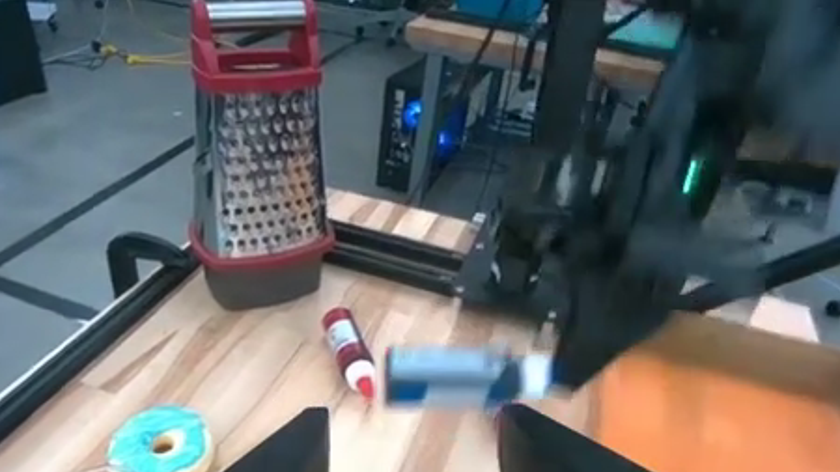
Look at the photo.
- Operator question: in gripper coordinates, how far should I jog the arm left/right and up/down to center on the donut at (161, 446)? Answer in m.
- Left 0.182 m / down 0.212 m
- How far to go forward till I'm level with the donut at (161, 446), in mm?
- 339 mm
